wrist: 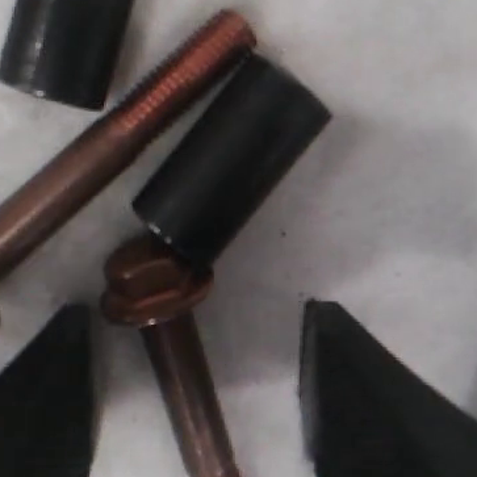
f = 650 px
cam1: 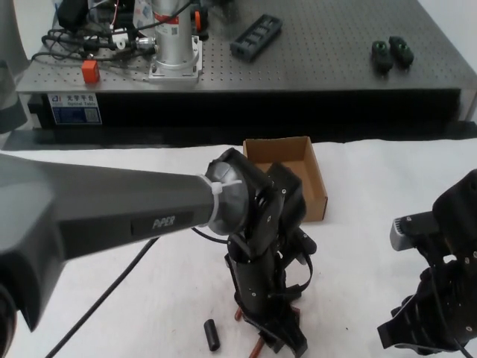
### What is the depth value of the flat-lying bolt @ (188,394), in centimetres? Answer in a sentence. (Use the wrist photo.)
The depth is 12.1 cm.

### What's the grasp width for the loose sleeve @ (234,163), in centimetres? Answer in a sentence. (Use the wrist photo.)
That'd be about 1.8 cm.

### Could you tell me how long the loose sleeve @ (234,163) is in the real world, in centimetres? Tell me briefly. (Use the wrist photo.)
About 3.5 cm.

